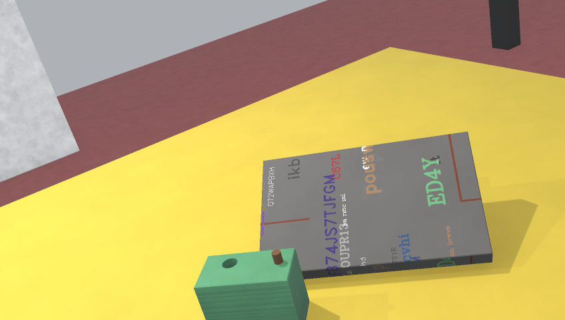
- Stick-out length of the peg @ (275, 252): 7 mm
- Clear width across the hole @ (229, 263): 10 mm
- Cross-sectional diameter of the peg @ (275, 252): 6 mm
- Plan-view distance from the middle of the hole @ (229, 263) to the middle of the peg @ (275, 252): 33 mm
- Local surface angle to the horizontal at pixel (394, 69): 0°
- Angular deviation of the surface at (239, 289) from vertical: 0°
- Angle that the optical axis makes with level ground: 25°
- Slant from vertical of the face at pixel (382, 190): 60°
